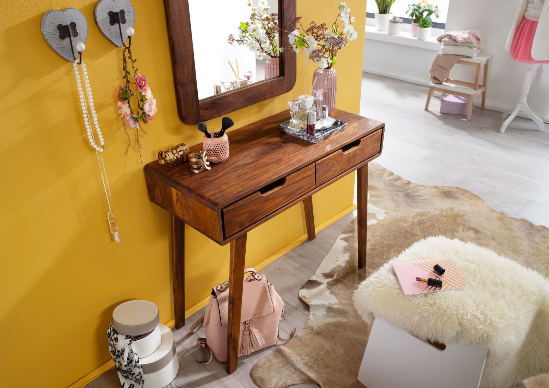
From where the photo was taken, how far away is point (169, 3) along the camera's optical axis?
1.39 m

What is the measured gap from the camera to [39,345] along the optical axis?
5.06 ft

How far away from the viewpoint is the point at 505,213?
2.72m

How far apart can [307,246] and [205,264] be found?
0.69m

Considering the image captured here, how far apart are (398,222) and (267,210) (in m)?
1.37

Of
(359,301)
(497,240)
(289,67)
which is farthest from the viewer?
(497,240)

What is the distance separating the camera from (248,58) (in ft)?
5.64

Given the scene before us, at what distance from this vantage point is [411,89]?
4766mm

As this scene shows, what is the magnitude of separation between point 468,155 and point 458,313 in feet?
7.51

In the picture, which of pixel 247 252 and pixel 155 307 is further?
pixel 247 252

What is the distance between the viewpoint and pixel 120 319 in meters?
1.61

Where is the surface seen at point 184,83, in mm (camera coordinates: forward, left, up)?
(1540, 314, 384)

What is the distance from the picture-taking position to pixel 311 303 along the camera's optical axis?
2074 millimetres

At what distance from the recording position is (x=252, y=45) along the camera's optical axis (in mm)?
1711

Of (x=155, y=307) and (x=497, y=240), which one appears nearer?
(x=155, y=307)

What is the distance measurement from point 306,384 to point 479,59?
332cm

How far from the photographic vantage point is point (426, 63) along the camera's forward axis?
475 centimetres

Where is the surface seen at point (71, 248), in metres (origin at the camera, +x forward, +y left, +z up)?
(1.51, 0.69, -0.19)

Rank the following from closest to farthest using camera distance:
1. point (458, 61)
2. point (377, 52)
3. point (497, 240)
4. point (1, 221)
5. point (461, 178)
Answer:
point (1, 221) < point (497, 240) < point (461, 178) < point (458, 61) < point (377, 52)

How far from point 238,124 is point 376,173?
1.61 m

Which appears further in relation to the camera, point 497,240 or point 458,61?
point 458,61

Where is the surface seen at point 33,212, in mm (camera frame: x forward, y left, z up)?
(1380, 749, -59)

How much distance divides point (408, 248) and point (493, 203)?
1391mm
